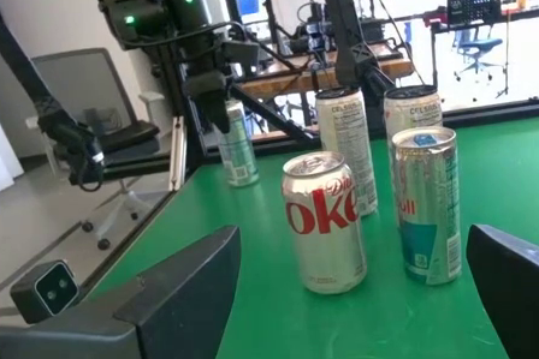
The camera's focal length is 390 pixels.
Question: Which way would a fan aimed from the blue-tabbed can at <422, 144> at the silver Diet Coke can at <319, 186> push the air, right or left as seen by the camera?
Answer: left

Question: In the camera view, which side of the blue-tabbed can at <422, 144>, right or left, faces away from the gripper?
Answer: right

